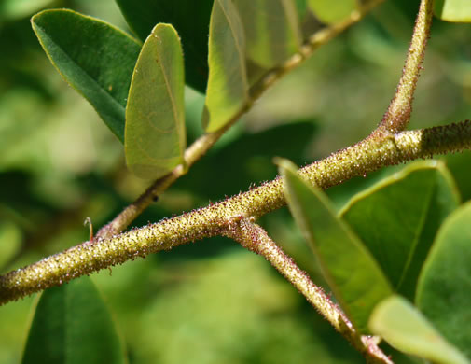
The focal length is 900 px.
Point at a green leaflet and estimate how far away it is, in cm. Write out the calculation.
Pixel: (336, 248)
Opposite edges: (282, 161), (371, 310)
Size in the image = sqrt((371 - 282)^2 + (310 - 161)^2) = 174 px
Real size ≈ 2.8 cm
Depth = focal length * real size / size in the image = 900 * 2.8 / 174 = 14.5 cm
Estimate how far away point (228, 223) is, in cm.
18.5
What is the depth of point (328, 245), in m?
0.14
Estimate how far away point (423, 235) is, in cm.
15.8
